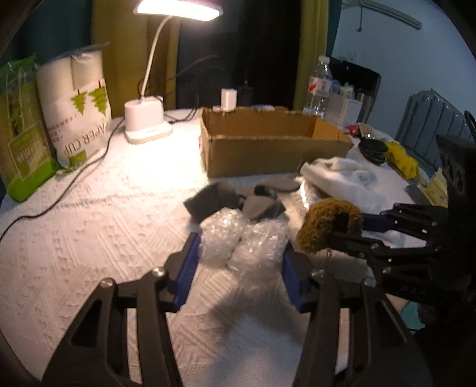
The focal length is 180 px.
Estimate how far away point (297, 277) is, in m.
0.074
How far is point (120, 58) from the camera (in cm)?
31.8
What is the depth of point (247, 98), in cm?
43.0
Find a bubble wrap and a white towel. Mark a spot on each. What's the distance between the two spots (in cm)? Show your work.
Bubble wrap: at (222, 230), depth ≈ 11.3 cm
White towel: at (344, 179), depth ≈ 20.8 cm
Difference in the image plane ≈ 15.6 cm
Depth difference = 20.8 − 11.3 = 9.5 cm
Total distance = √(difference in the image plane² + depth difference²) = √(15.6² + 9.5²) = 18.3 cm
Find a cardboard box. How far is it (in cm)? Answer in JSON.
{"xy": [243, 141], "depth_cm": 22.1}
